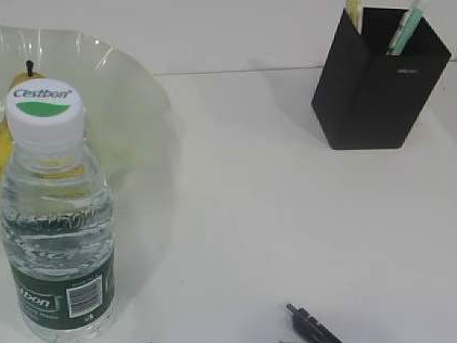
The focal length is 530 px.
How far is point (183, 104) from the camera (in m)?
0.523
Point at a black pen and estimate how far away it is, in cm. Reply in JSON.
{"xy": [305, 325], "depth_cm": 37.3}
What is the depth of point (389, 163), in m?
0.506
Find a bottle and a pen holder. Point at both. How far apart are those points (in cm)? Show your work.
Bottle: pixel (56, 203), depth ≈ 25.3 cm
Pen holder: pixel (370, 98), depth ≈ 46.1 cm
Difference in the image plane ≈ 23.7 cm
Depth difference = 46.1 - 25.3 = 20.8 cm
Distance = sqrt(difference in the image plane^2 + depth difference^2) = sqrt(23.7^2 + 20.8^2) = 31.5 cm
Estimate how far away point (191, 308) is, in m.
0.379
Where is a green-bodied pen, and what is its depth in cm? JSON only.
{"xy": [411, 18], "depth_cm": 47.3}
